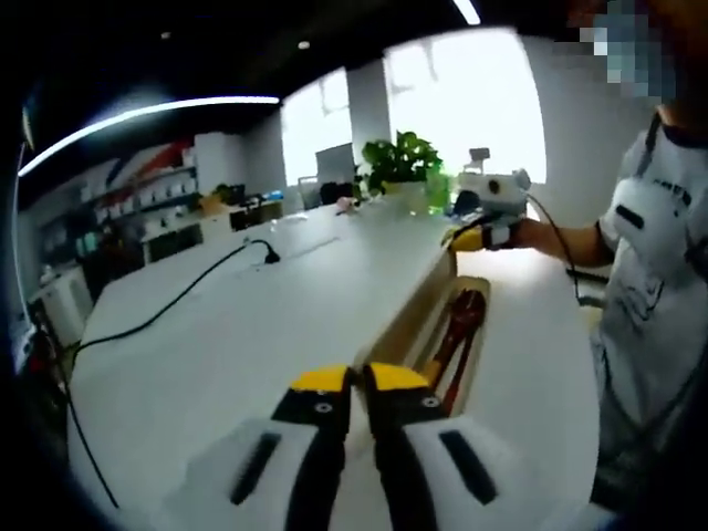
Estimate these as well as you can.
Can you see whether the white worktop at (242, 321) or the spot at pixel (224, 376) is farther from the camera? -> the white worktop at (242, 321)
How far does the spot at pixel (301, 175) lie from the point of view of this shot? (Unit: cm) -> 375.4 cm
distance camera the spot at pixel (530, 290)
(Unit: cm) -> 28.5 cm
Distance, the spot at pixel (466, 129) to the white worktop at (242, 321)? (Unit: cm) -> 263.7 cm
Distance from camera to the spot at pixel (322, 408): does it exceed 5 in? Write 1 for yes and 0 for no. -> 0
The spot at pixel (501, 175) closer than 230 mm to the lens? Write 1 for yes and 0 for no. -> 0
